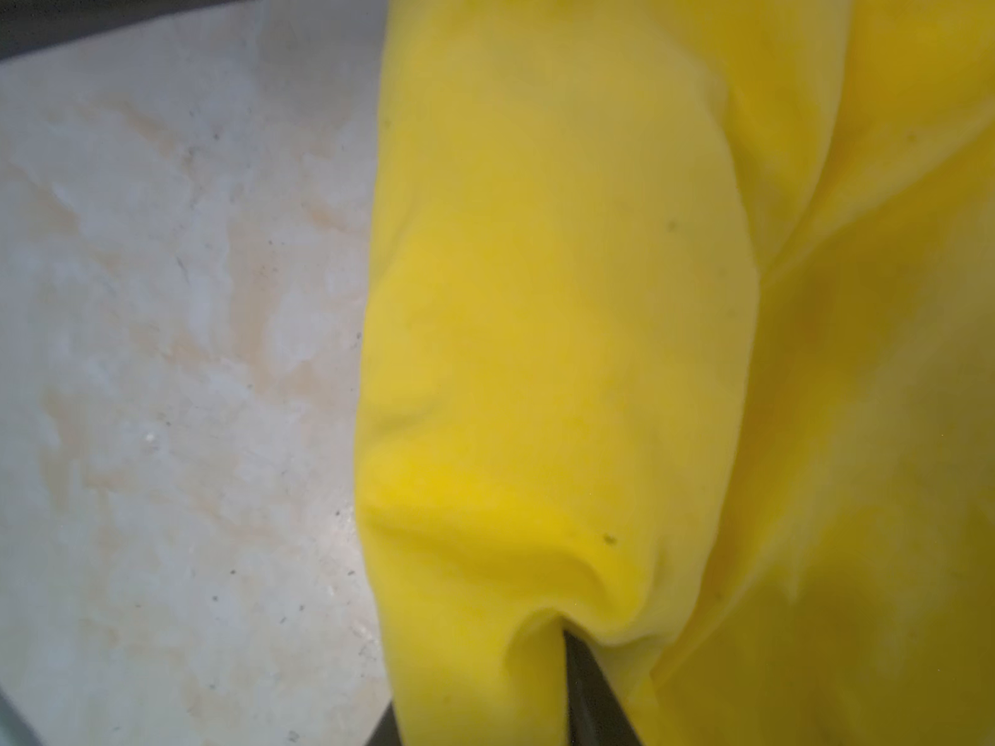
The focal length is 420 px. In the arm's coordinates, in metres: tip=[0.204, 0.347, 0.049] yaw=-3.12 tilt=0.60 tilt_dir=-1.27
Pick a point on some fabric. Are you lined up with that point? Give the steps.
Fabric: pixel (834, 345)
Going straight down, the gripper lands at: (543, 587)
Gap right in the picture ≈ 0.077 m
Gap up in the picture ≈ 0.064 m
Picture right, in the arm's axes = (cos(yaw), sin(yaw)) = (cos(-3.12), sin(-3.12)) = (-1.000, -0.022)
Picture up, in the arm's axes = (-sin(yaw), cos(yaw)) = (0.022, -1.000)
Move = gap right × picture right + gap up × picture up = 0.077 × (-1.000, -0.022) + 0.064 × (0.022, -1.000) = (-0.076, -0.066) m
New position = tip + move = (0.204, 0.347) + (-0.076, -0.066) = (0.128, 0.281) m
Length of the move = √((-0.076)² + (-0.066)²) = 0.101 m
Lined up (within 0.02 m)? 0.101 ≥ 0.02, so no
